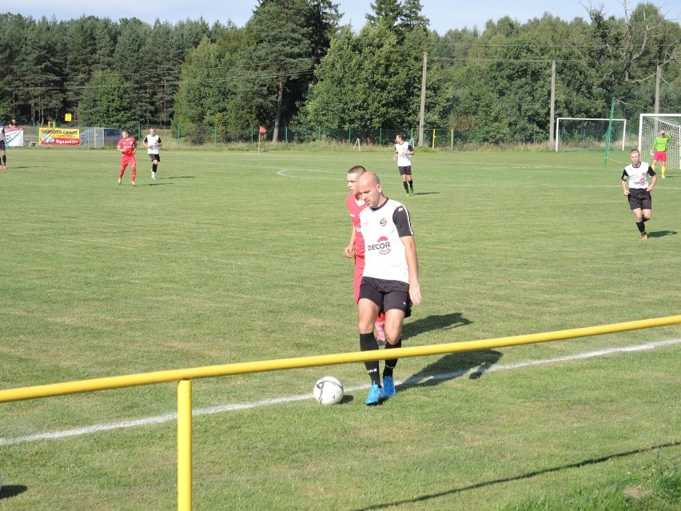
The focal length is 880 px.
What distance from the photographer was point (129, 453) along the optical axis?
5637 millimetres

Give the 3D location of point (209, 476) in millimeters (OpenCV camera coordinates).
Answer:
(-784, 1315, 5219)

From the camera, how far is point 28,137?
7481 cm

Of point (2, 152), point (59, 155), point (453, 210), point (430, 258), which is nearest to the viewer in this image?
point (430, 258)

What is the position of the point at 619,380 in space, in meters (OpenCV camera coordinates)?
(2.38, 1.07, 7.48)

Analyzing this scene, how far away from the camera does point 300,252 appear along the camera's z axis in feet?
50.2

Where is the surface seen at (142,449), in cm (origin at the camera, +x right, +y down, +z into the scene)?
(-129, 126, 569)

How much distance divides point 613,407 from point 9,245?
38.8ft

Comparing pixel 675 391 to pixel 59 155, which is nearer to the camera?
pixel 675 391

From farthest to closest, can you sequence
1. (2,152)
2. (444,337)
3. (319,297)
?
1. (2,152)
2. (319,297)
3. (444,337)

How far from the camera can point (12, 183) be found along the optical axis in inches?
1172

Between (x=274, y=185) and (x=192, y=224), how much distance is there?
12.0 meters

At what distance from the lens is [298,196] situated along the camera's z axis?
88.1 feet

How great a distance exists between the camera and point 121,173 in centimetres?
3009

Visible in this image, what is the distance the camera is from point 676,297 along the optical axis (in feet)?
37.8

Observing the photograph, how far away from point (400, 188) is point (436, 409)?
24.7 meters

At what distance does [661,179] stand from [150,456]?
3502cm

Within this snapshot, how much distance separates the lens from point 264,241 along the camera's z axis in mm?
16672

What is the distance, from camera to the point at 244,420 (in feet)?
20.8

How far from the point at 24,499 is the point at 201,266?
8824mm

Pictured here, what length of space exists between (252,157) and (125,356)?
52.0 m

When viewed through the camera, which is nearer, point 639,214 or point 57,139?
point 639,214
